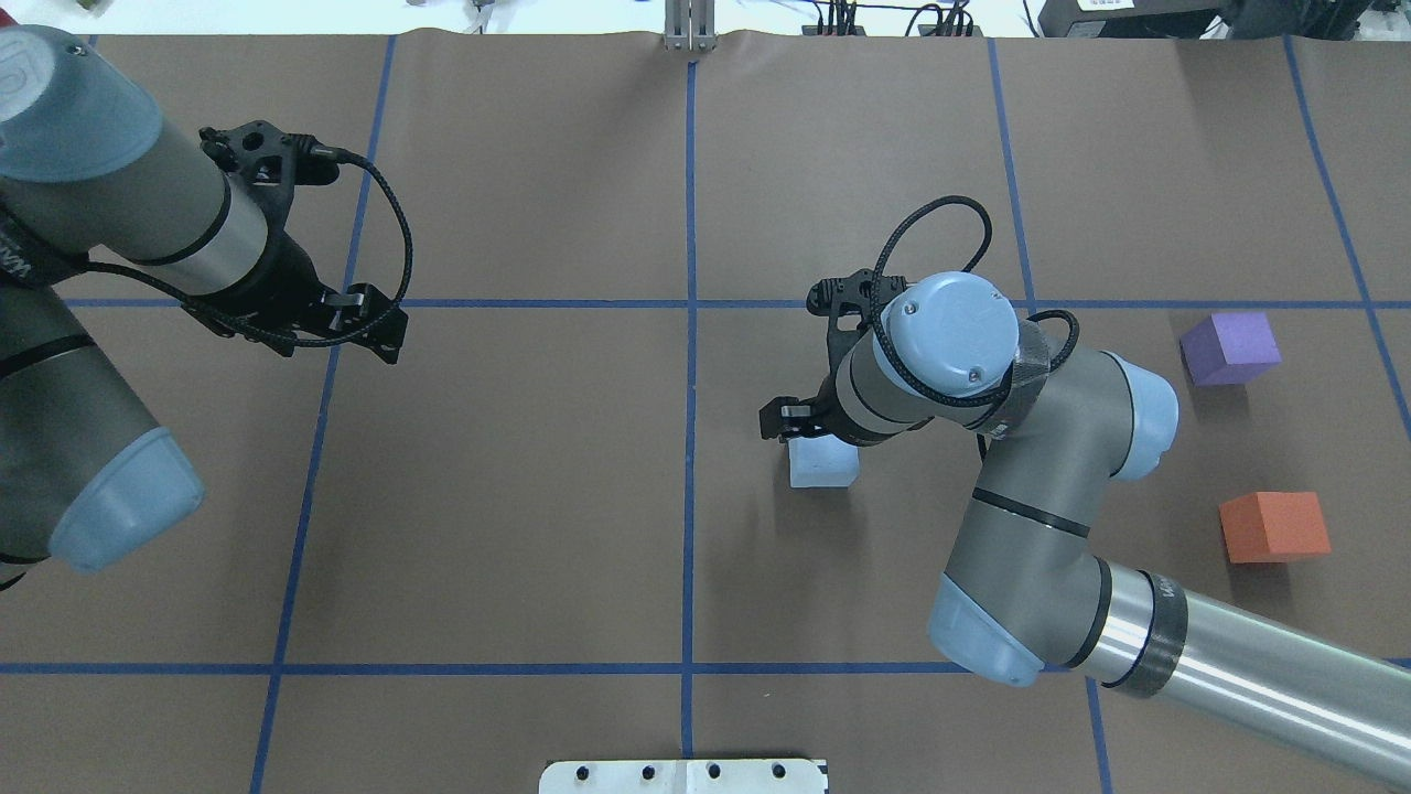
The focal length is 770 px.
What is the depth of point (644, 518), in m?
0.810
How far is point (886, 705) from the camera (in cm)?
75.0
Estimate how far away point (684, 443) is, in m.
0.836
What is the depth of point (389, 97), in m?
0.993
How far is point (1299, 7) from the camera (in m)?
1.144
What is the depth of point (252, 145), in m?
0.525
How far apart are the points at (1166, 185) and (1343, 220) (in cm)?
21.0
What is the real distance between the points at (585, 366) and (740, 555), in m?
0.271
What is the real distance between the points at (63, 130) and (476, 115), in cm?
68.0
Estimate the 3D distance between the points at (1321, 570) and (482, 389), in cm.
90.6
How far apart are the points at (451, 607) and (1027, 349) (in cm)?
59.5
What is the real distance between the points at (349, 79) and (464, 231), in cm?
28.6
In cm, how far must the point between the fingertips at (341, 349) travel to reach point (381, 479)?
21.3
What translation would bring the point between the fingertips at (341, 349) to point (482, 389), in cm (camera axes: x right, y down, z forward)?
6.0, 3.3, 20.4
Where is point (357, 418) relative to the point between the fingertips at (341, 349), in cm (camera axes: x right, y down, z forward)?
-7.3, 6.4, 19.2
